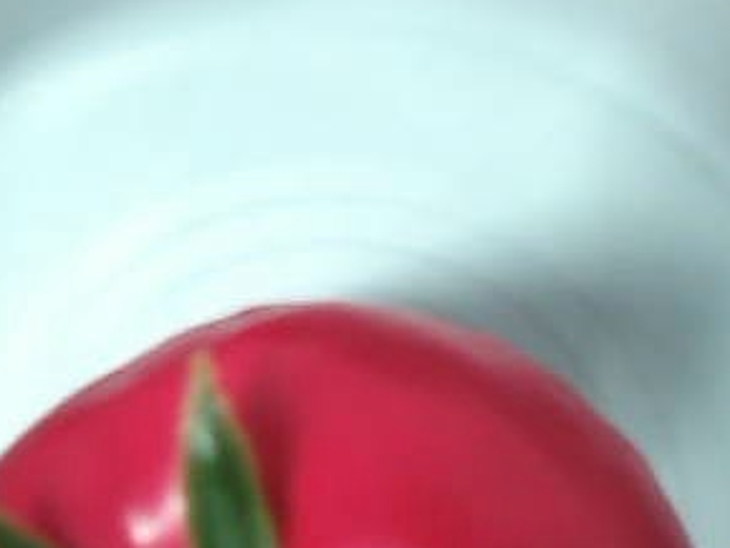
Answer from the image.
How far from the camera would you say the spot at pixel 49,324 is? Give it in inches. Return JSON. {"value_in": 6.4}
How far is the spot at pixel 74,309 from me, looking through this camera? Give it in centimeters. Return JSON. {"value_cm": 16.4}
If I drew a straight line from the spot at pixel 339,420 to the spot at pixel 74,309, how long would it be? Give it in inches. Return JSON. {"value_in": 3.3}
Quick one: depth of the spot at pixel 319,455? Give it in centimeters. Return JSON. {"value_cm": 8.9}
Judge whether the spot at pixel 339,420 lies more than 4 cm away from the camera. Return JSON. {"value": true}
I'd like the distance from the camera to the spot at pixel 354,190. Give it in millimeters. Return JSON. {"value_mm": 169}
